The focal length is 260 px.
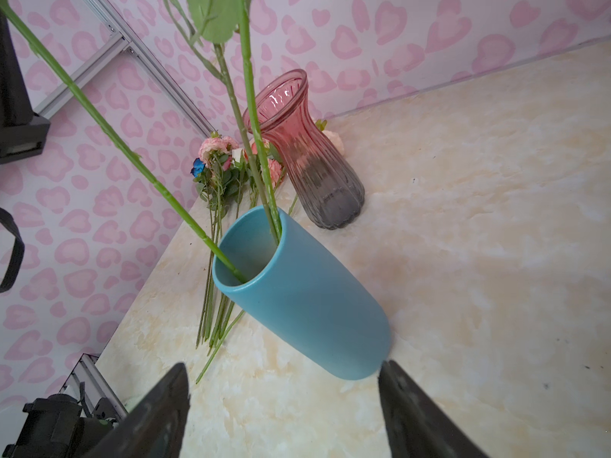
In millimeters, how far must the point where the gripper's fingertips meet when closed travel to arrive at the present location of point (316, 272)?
102

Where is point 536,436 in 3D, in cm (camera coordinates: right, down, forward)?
(18.5, 15.7, 22.5)

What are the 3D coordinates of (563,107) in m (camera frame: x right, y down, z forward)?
(0.335, -0.149, 0.370)

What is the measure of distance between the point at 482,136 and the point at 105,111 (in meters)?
0.864

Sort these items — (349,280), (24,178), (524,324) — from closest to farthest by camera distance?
(349,280) → (524,324) → (24,178)

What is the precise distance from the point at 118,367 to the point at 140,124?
2.031ft

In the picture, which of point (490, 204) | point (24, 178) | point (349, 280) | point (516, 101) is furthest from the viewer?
point (24, 178)

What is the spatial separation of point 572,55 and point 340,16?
0.362 meters

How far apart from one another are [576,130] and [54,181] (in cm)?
97.5

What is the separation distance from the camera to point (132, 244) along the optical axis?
722 millimetres

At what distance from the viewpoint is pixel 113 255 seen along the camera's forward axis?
2.246ft

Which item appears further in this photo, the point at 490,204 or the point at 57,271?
the point at 57,271

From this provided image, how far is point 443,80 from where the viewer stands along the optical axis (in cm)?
53.3

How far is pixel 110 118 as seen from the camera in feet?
2.185

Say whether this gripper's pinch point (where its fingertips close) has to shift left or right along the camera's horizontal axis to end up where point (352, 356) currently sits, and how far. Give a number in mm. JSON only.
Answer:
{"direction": "right", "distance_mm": 54}

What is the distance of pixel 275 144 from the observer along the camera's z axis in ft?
1.117

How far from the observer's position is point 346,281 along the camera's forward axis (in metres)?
0.229

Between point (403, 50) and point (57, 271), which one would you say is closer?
point (403, 50)

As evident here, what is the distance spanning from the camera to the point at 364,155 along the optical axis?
511 millimetres

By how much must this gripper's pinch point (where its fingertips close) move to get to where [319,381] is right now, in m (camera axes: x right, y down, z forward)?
(0.025, 0.128, 0.231)

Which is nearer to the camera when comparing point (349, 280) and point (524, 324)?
point (349, 280)

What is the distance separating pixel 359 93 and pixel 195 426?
683 mm

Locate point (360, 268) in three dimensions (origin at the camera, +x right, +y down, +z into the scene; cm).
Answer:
(7.7, 5.4, 38.1)

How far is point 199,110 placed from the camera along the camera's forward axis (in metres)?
0.837

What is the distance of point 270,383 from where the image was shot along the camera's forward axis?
1.153 feet

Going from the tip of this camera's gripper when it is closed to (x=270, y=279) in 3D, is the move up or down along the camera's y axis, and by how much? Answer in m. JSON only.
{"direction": "up", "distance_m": 0.020}

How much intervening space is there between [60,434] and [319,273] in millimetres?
455
